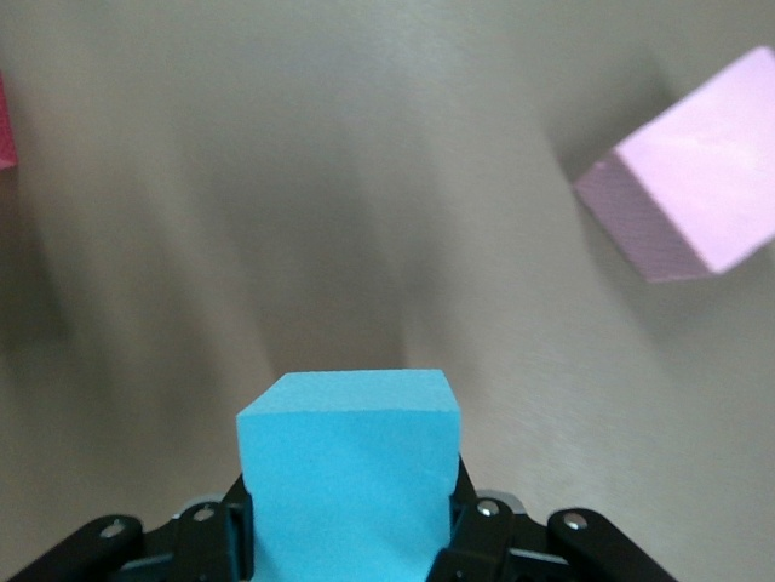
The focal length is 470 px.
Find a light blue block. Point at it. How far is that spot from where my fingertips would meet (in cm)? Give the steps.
Where the fingertips would meet: at (359, 463), depth ≈ 16.4 cm
Light blue block: at (348, 454), depth ≈ 11.9 cm
Forward = object depth − fingertip depth = 11.9 − 16.4 = -4.5 cm
Right of the fingertips ≈ 0.0 cm
Down from the fingertips ≈ -1.9 cm
Total distance = √(forward² + right² + down²) = √((-4.5)² + 0.0² + (-1.9)²) = 4.9 cm
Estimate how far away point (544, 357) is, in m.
0.232
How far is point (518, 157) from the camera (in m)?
0.237
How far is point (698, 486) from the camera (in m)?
0.221
